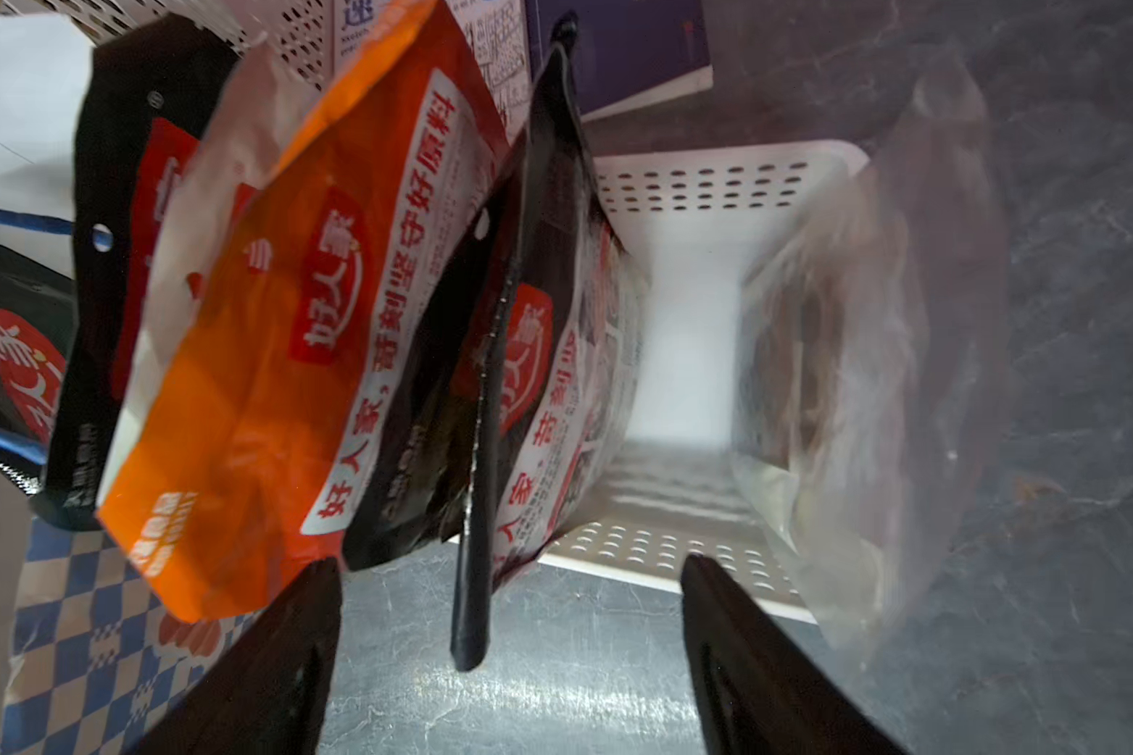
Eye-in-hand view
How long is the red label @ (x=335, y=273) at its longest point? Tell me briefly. Roughly 46 mm at its longest.
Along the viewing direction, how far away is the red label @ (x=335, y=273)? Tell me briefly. 145 mm from the camera.
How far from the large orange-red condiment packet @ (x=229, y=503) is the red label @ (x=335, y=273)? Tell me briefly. ~65 mm
